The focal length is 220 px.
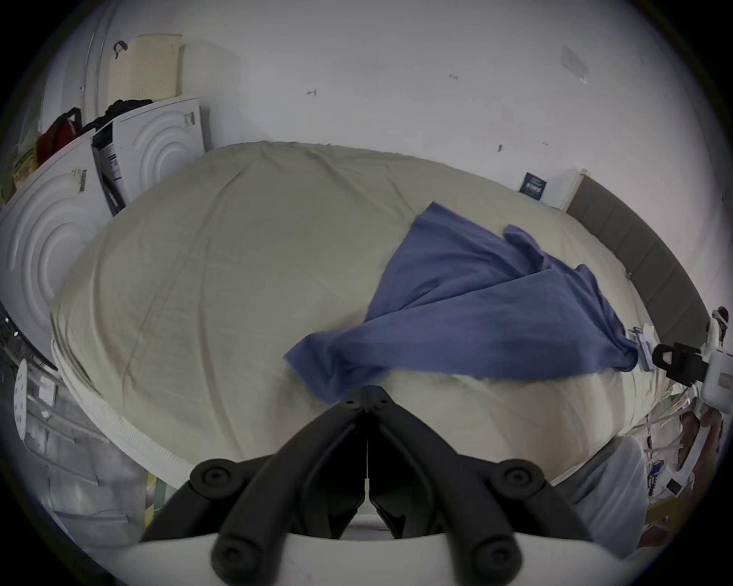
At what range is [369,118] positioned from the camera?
32.13 inches

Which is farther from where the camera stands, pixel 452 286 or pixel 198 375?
pixel 452 286

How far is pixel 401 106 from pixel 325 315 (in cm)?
106.9

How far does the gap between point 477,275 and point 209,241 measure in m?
0.420

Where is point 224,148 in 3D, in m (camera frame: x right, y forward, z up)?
(-0.688, 0.746, 0.707)

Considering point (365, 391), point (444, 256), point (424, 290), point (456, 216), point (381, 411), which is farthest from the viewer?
point (456, 216)

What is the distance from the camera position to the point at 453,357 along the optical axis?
0.205m

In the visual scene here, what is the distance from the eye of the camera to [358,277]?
0.897 feet

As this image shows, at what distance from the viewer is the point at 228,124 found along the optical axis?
80.0 cm

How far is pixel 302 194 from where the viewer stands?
41.1 centimetres

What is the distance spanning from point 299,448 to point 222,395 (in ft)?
0.501

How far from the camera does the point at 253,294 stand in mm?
233

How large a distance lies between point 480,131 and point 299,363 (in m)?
1.245

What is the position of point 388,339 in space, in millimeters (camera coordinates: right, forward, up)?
(20, 198, -42)

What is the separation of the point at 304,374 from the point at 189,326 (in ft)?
0.488

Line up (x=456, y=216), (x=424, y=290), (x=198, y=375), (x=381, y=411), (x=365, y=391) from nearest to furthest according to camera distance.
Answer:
(x=381, y=411)
(x=365, y=391)
(x=198, y=375)
(x=424, y=290)
(x=456, y=216)

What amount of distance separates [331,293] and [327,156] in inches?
24.92

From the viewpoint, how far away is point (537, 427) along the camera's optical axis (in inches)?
6.53

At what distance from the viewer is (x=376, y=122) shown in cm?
82.9

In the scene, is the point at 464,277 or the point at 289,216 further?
the point at 289,216

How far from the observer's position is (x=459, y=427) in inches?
6.59

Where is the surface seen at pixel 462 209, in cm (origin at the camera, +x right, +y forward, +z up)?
(23.9, 48.0, 21.0)

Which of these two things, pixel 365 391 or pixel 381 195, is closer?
pixel 365 391
